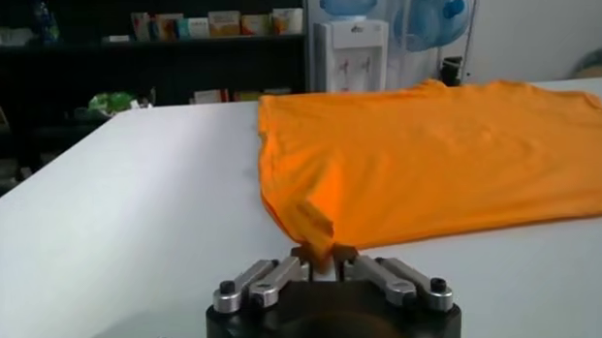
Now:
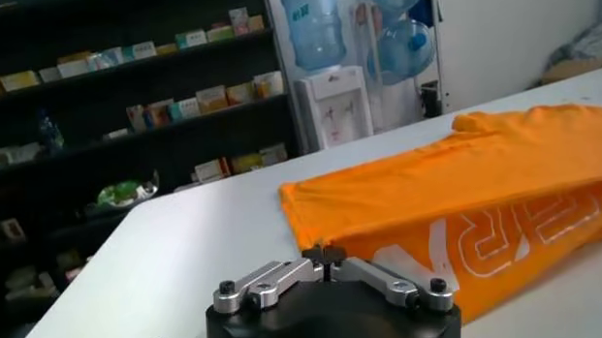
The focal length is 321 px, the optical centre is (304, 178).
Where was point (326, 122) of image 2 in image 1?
[338, 75]
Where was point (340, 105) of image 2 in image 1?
[357, 59]
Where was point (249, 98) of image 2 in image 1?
[264, 31]
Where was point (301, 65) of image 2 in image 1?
[326, 7]
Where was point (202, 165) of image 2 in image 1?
[202, 92]
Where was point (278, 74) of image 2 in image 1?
[300, 11]
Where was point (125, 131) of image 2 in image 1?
[127, 37]
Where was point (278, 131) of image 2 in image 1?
[287, 74]
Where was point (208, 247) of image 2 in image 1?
[189, 165]
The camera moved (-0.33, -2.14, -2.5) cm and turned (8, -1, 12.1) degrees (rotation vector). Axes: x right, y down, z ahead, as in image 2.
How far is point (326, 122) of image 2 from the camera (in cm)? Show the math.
In image 1: (338, 75)
Lens distortion: small
Without the rotation = (338, 75) rotated by (-8, 1, -12.1) degrees = (325, 117)
Disparity in y = 117 - 122 = -5 px, too small to triangulate
Estimated depth ≈ 156.5 cm
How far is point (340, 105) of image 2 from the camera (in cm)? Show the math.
In image 1: (357, 59)
Lens distortion: small
Without the rotation = (357, 59) rotated by (-8, 1, -12.1) degrees = (340, 99)
Disparity in y = 99 - 105 = -6 px, too small to triangulate
Estimated depth ≈ 155.2 cm
